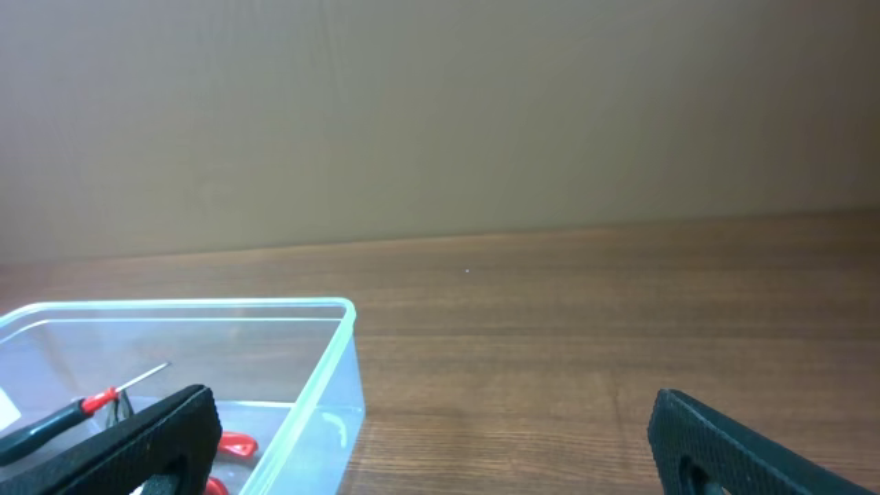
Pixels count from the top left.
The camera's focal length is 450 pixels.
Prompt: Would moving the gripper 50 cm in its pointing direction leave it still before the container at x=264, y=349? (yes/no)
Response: No.

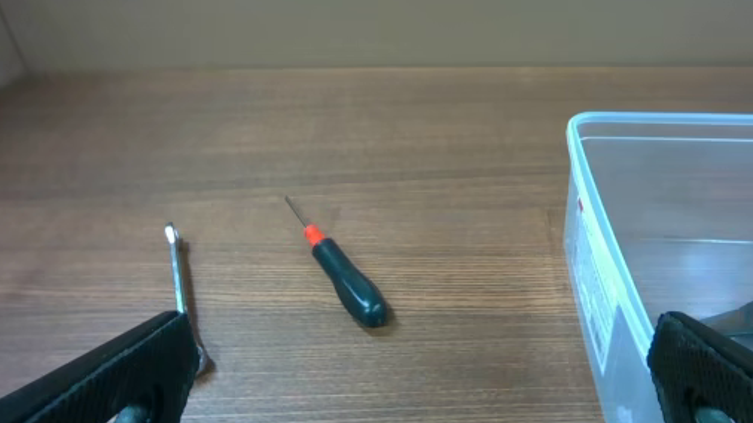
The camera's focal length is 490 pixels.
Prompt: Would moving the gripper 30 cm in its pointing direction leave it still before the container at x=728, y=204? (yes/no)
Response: No.

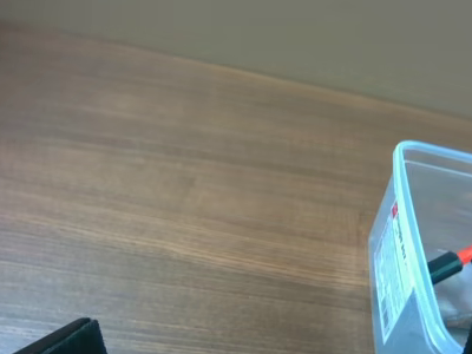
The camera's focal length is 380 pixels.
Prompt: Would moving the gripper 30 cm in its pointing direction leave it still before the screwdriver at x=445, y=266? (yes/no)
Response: No.

